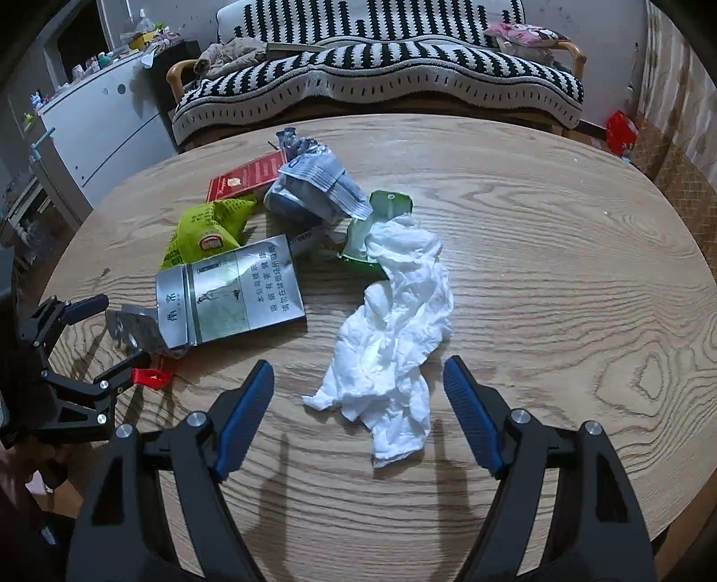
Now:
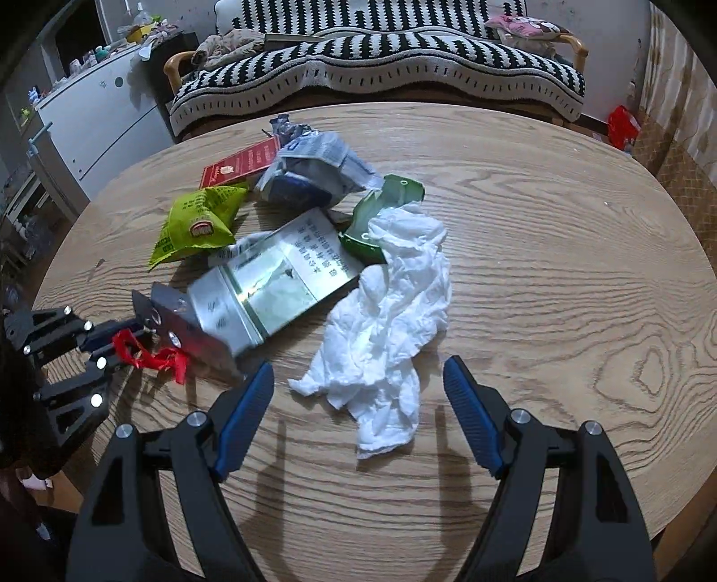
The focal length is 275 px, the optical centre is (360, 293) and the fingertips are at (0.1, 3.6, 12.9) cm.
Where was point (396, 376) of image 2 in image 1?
[405, 384]
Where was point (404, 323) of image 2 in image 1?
[410, 333]
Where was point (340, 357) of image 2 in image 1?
[351, 371]
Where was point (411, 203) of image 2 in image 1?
[402, 216]
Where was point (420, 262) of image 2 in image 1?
[420, 274]
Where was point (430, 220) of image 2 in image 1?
[424, 233]
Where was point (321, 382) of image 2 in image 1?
[334, 396]
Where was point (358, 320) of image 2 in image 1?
[366, 334]
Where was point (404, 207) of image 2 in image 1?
[395, 220]
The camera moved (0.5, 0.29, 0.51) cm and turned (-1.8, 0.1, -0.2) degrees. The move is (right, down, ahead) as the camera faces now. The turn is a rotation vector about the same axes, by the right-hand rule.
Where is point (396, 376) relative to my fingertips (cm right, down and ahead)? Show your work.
In image 1: (405, 384)
Lens distortion: small
With the camera's turn undone = (405, 384) rotated by (1.8, -0.1, 0.2) degrees = (404, 375)
Disparity in x = 404 - 396 = 8 px, too small to triangulate
Estimated depth ≈ 12.2 cm
Right of the camera ≈ 1.7 cm
Down from the camera ≈ 3.9 cm
From the fingertips = (right, down, depth) - fingertips = (1.7, 3.9, 12.2) - (0.1, 3.6, 12.9) = (1.6, 0.3, -0.7) cm
Between the fingers? yes
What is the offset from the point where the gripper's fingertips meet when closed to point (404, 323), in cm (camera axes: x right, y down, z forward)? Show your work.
In image 1: (410, 333)
Lens distortion: small
With the camera's turn undone = (410, 333) rotated by (1.8, -0.1, 0.2) degrees = (409, 324)
Disparity in x = 409 - 404 = 5 px, too small to triangulate
Estimated depth ≈ 12.9 cm
Right of the camera = (x - centre x) * depth / focal length = (404 - 360) * 12.9 / 275 = 2.1 cm
Down from the camera = (y - centre y) * depth / focal length = (323 - 293) * 12.9 / 275 = 1.4 cm
From the fingertips = (right, down, depth) - fingertips = (2.1, 1.4, 12.9) - (0.1, 3.6, 12.9) = (2.0, -2.2, 0.0) cm
Between the fingers? no
